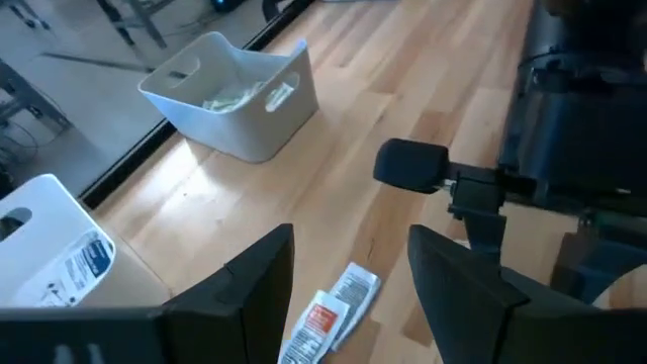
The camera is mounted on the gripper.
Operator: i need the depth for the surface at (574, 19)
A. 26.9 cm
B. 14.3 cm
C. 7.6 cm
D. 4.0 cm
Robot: B.
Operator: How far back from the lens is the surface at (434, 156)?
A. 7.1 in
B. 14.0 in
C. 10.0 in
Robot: A.
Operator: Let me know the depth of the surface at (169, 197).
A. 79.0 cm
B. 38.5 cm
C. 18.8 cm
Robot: B.
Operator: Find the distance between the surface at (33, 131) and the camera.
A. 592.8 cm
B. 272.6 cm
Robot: B.
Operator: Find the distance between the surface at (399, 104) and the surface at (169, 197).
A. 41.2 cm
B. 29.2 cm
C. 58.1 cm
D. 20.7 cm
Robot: B.
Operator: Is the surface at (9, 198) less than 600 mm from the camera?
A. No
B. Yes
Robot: B.
